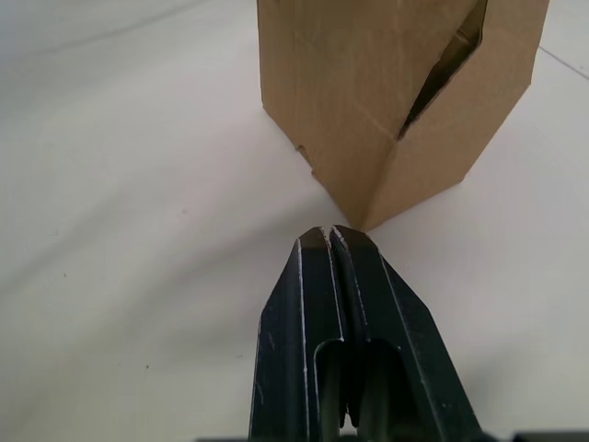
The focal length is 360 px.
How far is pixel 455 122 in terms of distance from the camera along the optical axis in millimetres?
131

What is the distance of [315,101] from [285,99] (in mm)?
31

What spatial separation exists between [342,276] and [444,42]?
74 millimetres

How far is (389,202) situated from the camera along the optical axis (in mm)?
162

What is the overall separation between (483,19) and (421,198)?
0.093 meters

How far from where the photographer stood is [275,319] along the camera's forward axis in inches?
2.53

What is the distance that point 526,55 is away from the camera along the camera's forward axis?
12.5 cm

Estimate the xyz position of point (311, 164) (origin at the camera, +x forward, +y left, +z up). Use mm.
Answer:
(197, -8, 31)

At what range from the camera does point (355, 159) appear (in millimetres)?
151

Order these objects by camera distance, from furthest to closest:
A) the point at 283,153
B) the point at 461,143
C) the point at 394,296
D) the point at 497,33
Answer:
the point at 283,153 > the point at 461,143 > the point at 497,33 > the point at 394,296

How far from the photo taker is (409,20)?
9.9 cm

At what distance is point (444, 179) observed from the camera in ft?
0.565

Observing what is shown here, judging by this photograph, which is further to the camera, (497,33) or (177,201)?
(177,201)

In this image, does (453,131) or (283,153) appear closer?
(453,131)

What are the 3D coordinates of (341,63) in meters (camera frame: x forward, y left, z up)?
(0.132, -0.016, 0.058)

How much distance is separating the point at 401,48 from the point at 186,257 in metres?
0.122

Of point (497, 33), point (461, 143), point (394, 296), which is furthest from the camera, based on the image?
point (461, 143)

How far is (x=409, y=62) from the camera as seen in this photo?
105 mm

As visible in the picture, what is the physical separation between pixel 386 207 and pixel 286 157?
6.8 cm

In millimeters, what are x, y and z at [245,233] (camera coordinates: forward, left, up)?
(174, 25, -6)

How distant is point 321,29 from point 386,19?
0.037 meters

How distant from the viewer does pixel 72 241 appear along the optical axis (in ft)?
0.551

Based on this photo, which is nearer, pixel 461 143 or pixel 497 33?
pixel 497 33
